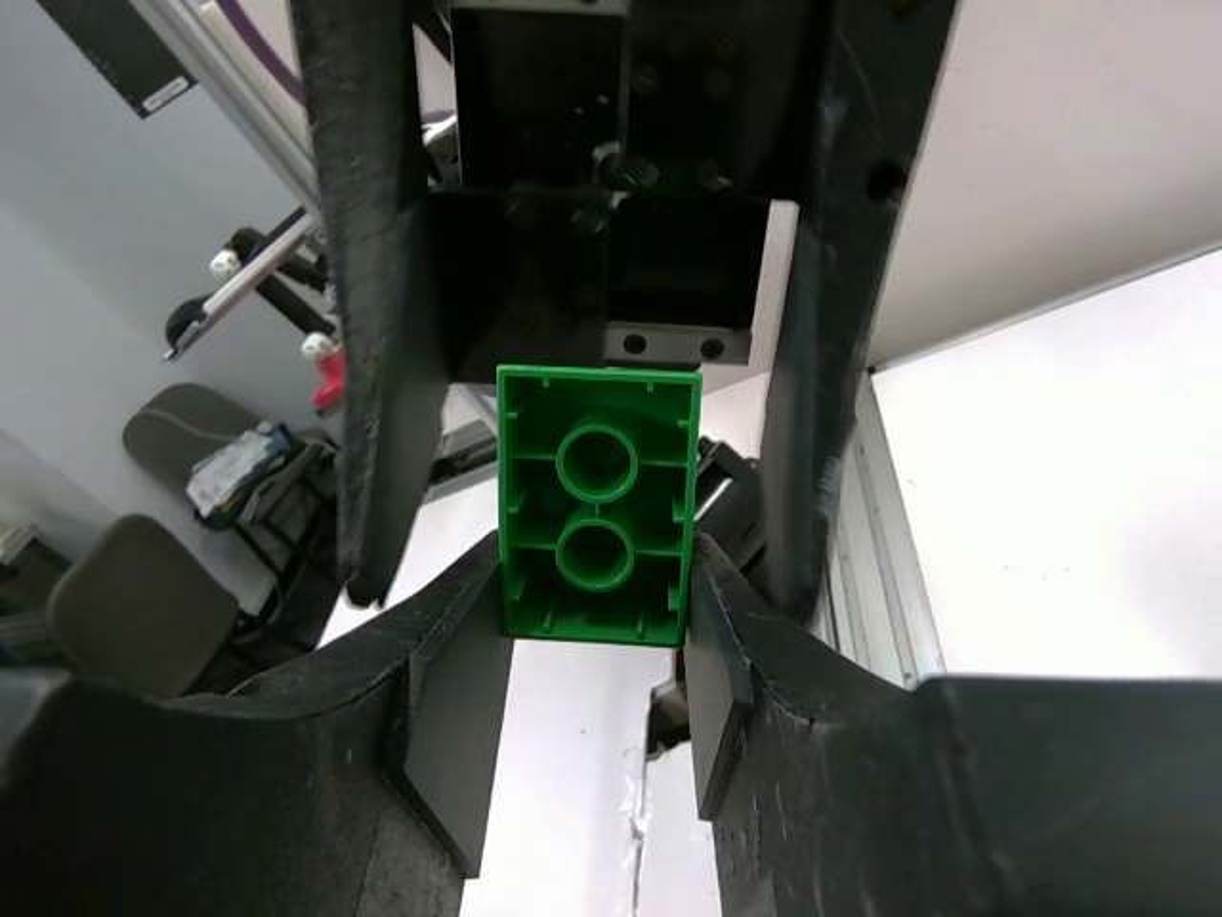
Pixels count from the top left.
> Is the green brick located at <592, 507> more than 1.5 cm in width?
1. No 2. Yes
2. Yes
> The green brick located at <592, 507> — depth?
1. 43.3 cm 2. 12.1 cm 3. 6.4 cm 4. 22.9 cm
2. 12.1 cm
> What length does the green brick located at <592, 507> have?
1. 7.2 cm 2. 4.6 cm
2. 4.6 cm
